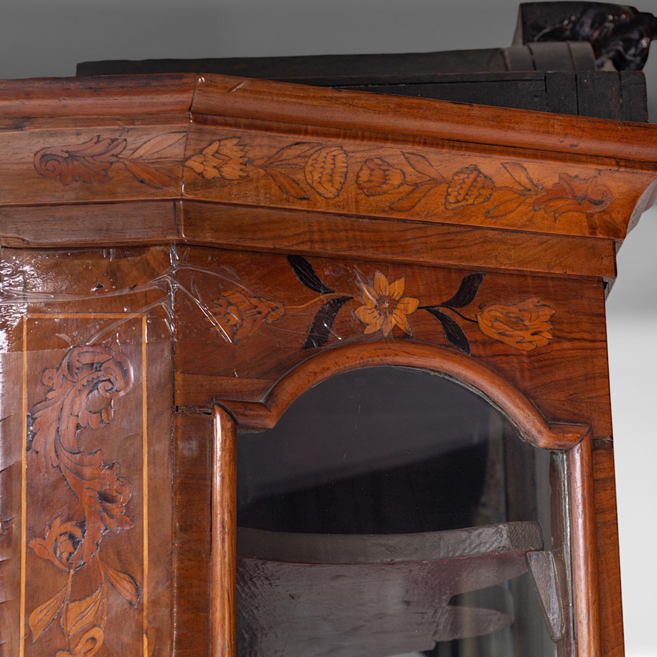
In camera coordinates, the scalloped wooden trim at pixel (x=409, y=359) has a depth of 1.015 m.
